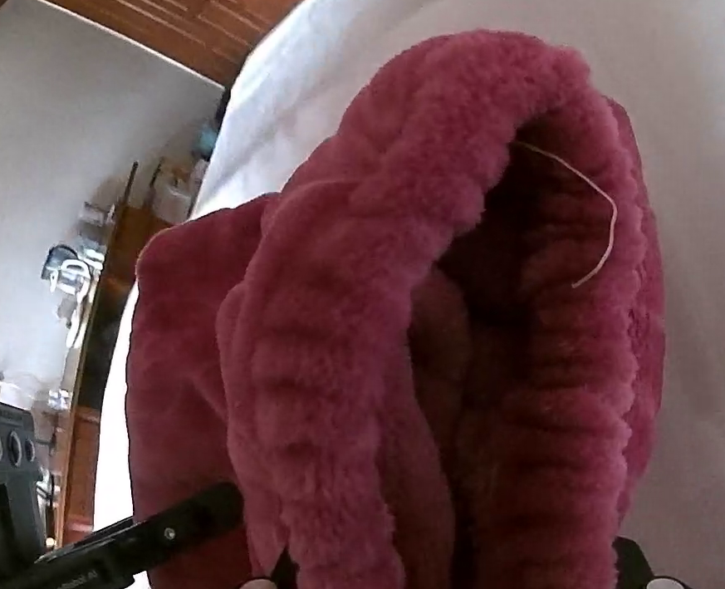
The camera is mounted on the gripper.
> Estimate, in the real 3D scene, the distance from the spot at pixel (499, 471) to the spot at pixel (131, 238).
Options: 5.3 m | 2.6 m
2.6 m
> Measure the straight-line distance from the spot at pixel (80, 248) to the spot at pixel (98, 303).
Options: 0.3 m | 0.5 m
0.5 m
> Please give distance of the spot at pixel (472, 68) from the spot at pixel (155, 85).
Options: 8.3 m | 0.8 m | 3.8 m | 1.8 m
3.8 m
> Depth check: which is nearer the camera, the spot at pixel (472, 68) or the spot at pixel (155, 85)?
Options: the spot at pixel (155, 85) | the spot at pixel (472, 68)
the spot at pixel (472, 68)
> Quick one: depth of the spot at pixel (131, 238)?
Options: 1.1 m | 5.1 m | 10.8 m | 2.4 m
2.4 m
